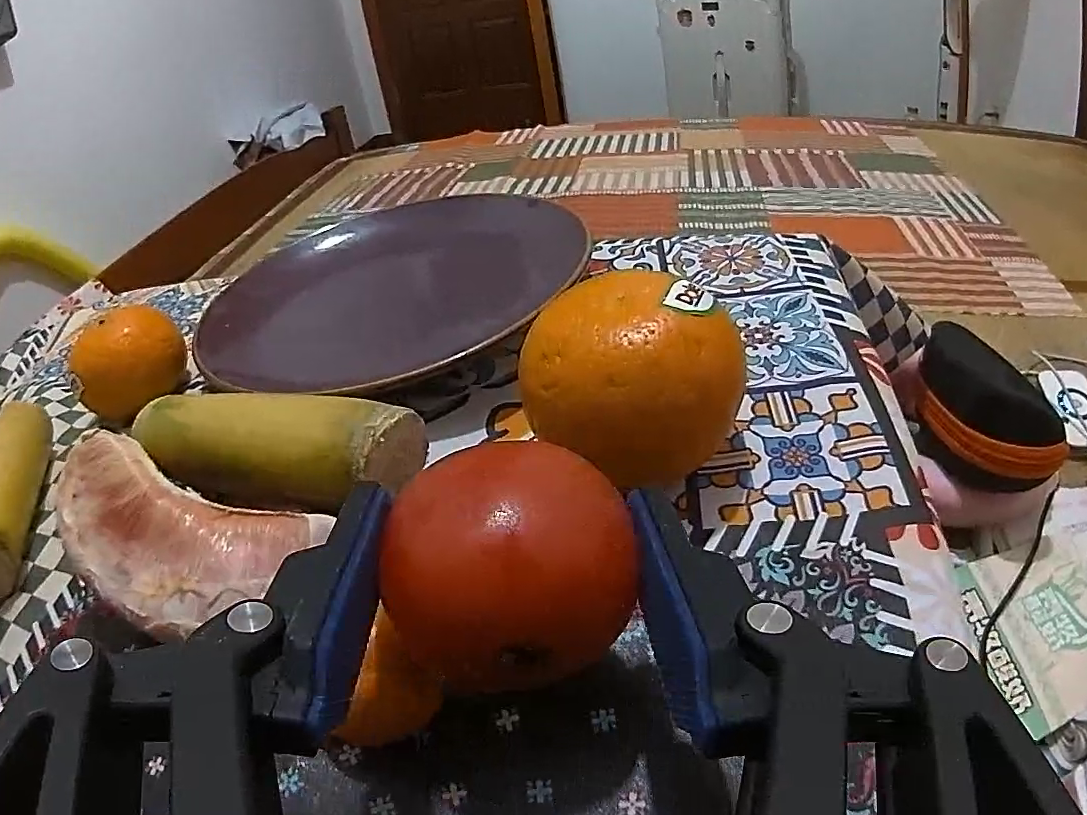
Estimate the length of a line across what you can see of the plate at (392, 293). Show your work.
Actual size: about 18.8 cm
Opposite edges: (197, 365), (583, 225)
Size in the image = sqrt((583 - 197)^2 + (365 - 225)^2) = 411 px
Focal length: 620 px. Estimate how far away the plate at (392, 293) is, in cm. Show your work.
Depth = focal length * actual size / size in the image = 620 * 18.8 / 411 = 28.4 cm
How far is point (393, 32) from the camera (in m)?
2.569
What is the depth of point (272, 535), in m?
0.153
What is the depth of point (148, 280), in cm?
84.4
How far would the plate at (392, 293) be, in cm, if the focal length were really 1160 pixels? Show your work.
Depth = focal length * actual size / size in the image = 1160 * 18.8 / 411 = 53.1 cm
